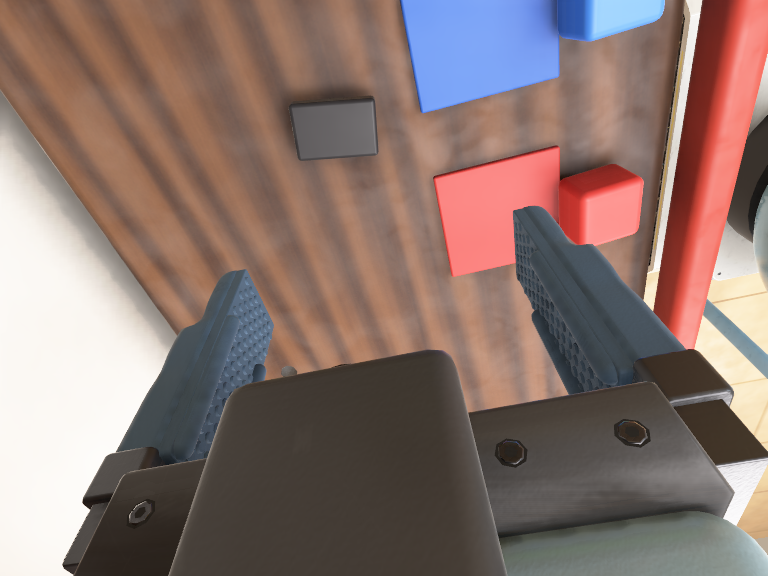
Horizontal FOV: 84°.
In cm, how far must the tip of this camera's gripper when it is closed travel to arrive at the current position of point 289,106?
19.2

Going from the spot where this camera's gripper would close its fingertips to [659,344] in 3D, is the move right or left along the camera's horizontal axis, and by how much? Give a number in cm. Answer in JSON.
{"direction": "right", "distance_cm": 5.5}

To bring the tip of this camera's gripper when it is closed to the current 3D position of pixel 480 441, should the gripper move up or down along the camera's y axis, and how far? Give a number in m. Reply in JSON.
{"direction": "down", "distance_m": 0.030}

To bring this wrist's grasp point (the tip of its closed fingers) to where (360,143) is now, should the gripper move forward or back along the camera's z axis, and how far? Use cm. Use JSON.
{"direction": "forward", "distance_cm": 15.1}

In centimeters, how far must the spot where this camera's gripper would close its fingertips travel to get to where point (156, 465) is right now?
9.3

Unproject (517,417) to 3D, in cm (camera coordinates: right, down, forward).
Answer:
(2.2, 2.1, 7.0)

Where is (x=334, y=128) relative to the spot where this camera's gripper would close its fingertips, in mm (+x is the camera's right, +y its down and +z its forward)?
(-35, -106, 145)

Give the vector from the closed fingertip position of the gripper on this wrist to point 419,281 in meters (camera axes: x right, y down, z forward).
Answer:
(0.034, 0.000, 0.250)

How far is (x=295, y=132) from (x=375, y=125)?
5.7cm

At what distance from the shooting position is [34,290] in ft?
1.06

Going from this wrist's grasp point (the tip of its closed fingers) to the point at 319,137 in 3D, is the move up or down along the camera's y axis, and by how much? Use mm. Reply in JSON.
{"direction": "up", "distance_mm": 101}

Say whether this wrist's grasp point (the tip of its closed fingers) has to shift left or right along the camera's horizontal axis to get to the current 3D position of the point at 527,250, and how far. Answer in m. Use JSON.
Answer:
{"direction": "right", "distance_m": 0.045}

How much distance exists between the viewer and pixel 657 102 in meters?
0.32

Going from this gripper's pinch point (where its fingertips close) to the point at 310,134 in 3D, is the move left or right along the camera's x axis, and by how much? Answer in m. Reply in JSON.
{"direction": "left", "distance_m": 0.052}

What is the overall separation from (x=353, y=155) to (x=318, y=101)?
1.70 inches

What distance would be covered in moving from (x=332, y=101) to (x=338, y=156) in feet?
0.12

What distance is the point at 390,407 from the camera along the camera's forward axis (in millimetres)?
50

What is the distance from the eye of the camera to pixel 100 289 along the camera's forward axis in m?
0.39

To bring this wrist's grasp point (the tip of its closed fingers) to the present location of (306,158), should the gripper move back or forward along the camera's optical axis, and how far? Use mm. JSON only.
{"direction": "forward", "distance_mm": 156}

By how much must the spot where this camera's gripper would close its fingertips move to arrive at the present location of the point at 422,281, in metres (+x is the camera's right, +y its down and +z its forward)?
(0.037, 0.000, 0.250)
